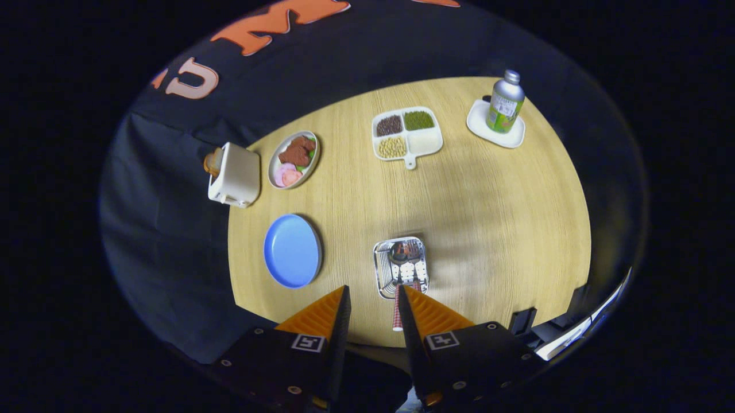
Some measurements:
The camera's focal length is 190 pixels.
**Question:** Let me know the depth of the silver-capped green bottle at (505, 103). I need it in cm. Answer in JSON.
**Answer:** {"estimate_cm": 20.8}

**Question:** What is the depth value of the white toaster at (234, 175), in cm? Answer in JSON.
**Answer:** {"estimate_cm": 45.2}

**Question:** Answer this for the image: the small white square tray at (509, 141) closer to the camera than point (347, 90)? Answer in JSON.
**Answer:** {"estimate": true}

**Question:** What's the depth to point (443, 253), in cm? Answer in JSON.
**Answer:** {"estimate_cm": 32.8}

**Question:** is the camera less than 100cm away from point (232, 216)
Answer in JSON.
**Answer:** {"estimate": true}

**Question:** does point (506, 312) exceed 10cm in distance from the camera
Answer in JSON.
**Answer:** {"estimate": true}

